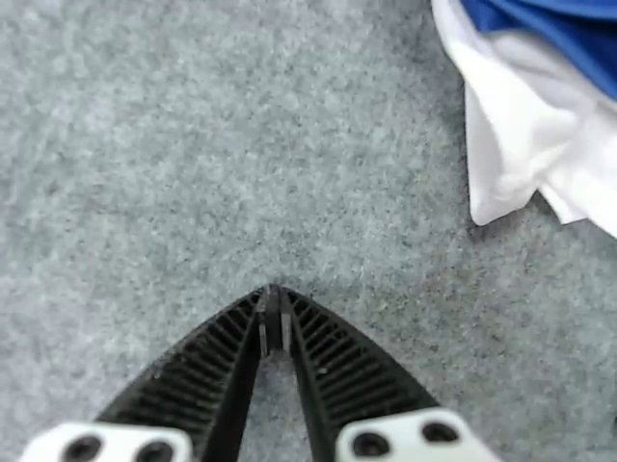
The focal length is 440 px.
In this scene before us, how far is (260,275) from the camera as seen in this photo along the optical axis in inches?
4.90

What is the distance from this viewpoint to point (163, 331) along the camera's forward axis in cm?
12.3

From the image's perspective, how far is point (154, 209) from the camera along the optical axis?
123mm

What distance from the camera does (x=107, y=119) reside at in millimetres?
122

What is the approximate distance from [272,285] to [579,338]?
0.298ft

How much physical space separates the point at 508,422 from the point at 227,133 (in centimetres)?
11.6

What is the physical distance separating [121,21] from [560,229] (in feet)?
0.455

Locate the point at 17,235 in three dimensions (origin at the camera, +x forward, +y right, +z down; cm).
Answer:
(12.1, -7.6, 0.3)

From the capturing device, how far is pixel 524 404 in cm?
12.8

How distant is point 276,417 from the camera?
0.412ft

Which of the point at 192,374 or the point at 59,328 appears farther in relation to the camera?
the point at 59,328

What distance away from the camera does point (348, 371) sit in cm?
9.2

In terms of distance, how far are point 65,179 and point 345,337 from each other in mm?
87

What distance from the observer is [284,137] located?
0.410 feet

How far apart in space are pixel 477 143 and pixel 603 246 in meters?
0.051

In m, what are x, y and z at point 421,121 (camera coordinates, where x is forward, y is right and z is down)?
(0.127, 0.036, -0.030)

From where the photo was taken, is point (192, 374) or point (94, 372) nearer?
point (192, 374)

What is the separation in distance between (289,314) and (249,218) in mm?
30

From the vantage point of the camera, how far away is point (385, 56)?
127mm

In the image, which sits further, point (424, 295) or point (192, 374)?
point (424, 295)

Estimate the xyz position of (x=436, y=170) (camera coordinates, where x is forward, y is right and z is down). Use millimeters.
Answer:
(127, 40, -16)
